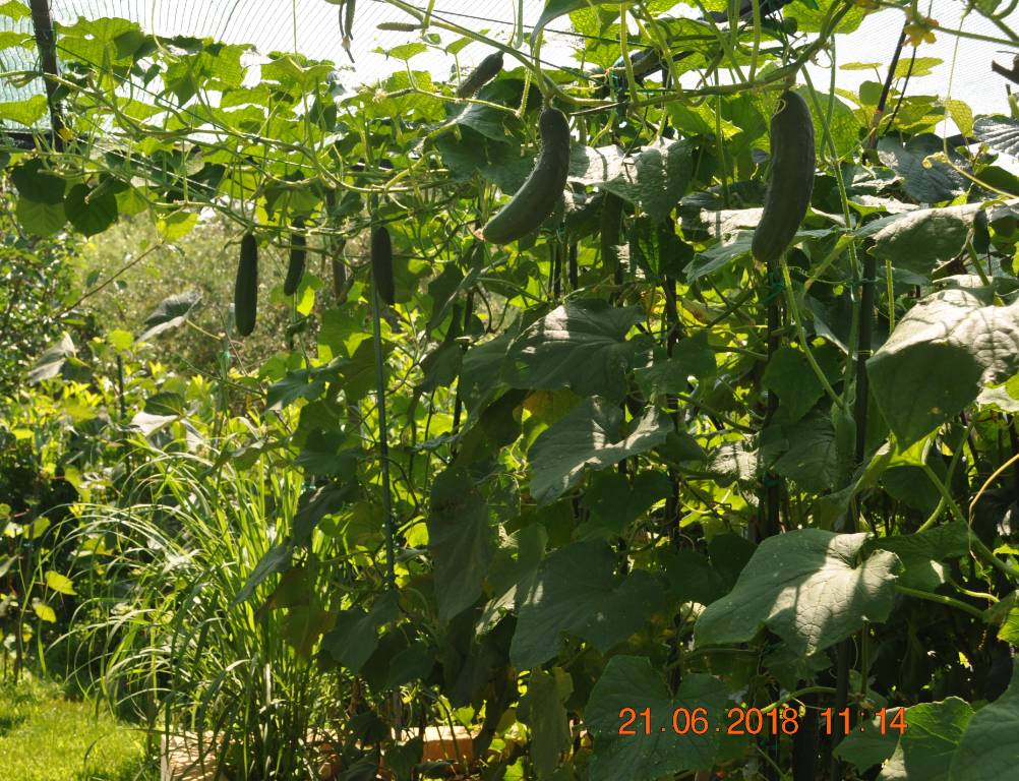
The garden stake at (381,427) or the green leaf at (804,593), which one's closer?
green leaf
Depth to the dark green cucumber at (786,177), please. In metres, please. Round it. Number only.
1.6
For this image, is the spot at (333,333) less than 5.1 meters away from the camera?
yes
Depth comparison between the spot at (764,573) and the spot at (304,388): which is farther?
spot at (304,388)
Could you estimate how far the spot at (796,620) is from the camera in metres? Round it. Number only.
1.6
